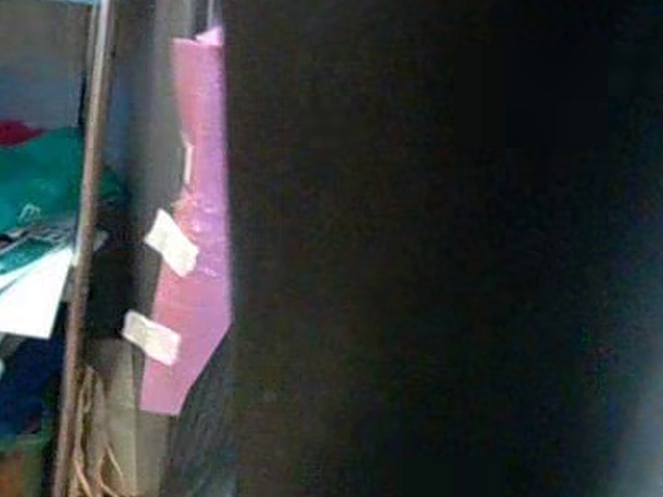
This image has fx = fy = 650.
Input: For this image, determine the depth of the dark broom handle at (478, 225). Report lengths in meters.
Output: about 0.054 meters
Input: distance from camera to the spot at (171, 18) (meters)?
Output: about 0.556 meters
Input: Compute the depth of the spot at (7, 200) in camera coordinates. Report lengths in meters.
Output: about 0.767 meters
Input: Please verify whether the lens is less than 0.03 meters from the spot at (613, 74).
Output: no
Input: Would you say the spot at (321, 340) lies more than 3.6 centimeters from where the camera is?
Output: yes
